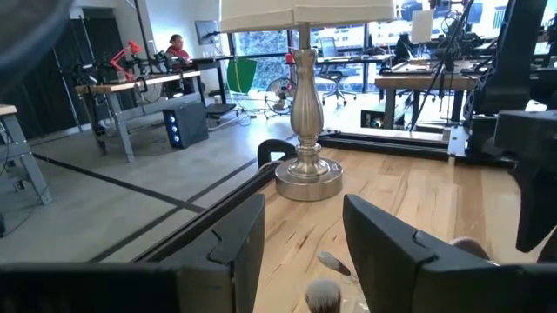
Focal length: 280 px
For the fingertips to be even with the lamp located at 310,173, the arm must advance 14.2 in.
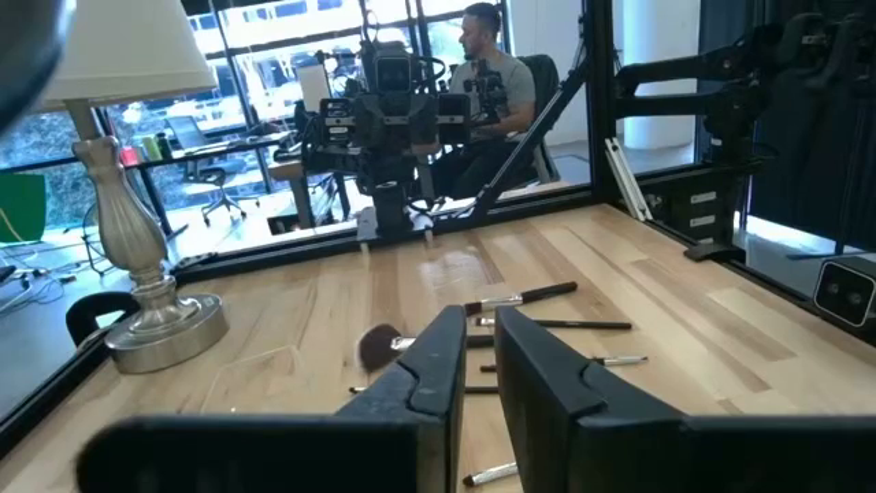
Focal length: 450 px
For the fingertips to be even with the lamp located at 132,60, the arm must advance 12.1 in.
